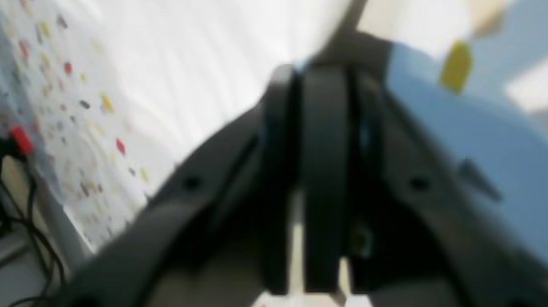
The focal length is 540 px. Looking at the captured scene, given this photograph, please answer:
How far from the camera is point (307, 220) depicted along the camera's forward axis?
94 mm

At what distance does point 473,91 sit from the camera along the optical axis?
8.8 centimetres

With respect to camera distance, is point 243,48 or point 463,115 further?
point 243,48

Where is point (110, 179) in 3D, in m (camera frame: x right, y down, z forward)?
(-0.099, 0.015, 0.337)

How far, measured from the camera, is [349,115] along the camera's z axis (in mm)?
98

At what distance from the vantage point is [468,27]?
3.29 inches

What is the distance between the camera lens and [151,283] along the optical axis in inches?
2.72

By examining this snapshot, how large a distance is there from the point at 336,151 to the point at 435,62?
0.077 feet

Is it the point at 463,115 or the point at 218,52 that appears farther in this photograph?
the point at 218,52

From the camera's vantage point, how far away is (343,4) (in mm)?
104

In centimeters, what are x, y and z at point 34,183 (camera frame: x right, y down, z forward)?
(-29.3, 3.6, 68.5)

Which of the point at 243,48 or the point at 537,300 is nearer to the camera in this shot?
the point at 537,300

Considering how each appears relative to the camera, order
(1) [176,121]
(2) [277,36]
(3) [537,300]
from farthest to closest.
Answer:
(1) [176,121] > (2) [277,36] > (3) [537,300]

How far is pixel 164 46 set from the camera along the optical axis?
18.4cm

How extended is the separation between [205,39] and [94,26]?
0.096 m

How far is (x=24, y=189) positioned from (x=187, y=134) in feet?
2.236

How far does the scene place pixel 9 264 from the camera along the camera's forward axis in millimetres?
1219

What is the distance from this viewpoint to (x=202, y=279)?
82 millimetres

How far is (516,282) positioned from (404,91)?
0.043m

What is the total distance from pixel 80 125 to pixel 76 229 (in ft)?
0.796

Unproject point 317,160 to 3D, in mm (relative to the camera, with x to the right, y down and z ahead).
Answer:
(8, 1, 93)

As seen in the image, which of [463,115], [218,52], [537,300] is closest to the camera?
[537,300]

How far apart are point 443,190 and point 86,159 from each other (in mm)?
327
